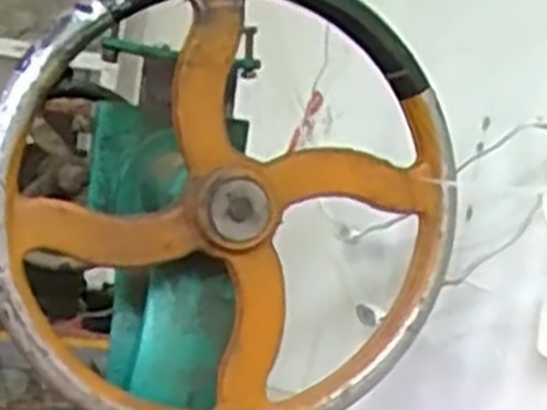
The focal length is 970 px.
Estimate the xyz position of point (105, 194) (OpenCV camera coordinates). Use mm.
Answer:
(-170, -10, 972)

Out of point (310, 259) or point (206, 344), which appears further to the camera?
point (310, 259)

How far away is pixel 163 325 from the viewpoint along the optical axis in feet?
2.748

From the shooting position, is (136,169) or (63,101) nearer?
(136,169)

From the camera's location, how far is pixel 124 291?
0.913m

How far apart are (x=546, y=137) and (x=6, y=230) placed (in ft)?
1.497

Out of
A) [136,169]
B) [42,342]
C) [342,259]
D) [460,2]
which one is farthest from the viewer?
[342,259]

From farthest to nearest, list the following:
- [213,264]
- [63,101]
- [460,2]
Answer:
[63,101], [460,2], [213,264]

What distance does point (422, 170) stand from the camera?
0.826 meters

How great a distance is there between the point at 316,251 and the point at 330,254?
0.019 m

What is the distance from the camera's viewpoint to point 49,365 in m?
0.723

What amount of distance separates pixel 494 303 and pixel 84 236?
1.430ft

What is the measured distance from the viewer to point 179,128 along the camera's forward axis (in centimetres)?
77.2

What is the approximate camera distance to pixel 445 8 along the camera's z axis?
1082 mm

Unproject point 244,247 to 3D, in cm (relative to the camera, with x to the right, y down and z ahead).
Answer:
(-2.3, 3.4, 77.4)

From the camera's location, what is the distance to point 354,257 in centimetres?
126.3

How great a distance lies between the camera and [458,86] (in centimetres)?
103.5

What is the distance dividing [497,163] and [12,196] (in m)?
0.454

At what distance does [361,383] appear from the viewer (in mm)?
815

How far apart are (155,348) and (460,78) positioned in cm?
44.5

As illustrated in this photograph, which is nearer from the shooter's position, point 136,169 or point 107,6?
point 107,6

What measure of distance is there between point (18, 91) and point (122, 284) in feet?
0.874

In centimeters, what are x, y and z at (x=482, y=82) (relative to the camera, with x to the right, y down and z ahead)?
(21.8, -12.8, 102.8)
